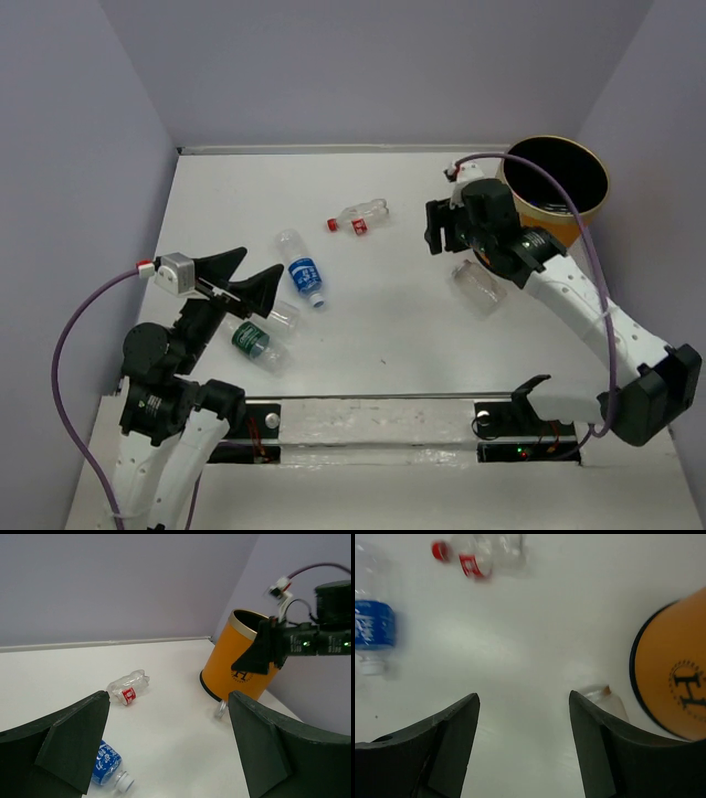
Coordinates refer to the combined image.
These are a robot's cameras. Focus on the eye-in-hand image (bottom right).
the blue-label bottle at (x=371, y=627) L/R of the gripper:
Left.
the red-and-white label at (x=468, y=565) depth:
35 cm.
lateral correction for the red-and-white label at (x=468, y=565):
Left.
the blue-label bottle at (x=371, y=627) offset from the jaw tips along pointing direction:
18 cm.
